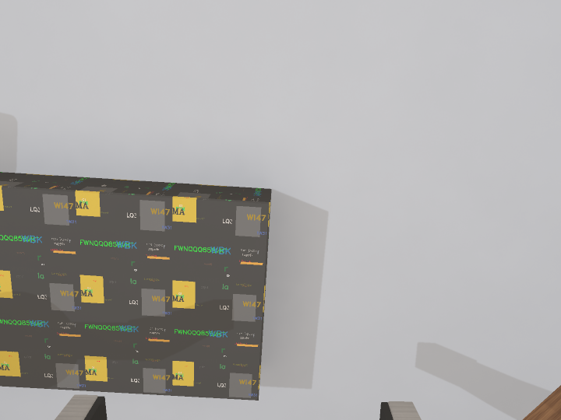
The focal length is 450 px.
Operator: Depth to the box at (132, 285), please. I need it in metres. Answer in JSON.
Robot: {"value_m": 0.256}
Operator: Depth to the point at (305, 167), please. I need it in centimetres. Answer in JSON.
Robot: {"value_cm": 27.2}
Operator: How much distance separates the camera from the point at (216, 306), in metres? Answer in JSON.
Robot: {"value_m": 0.259}
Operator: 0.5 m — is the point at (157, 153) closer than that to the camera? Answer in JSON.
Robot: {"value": true}
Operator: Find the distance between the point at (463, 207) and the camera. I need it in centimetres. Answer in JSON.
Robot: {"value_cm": 27.9}
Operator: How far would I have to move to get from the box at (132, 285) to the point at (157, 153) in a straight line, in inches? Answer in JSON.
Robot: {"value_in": 3.1}
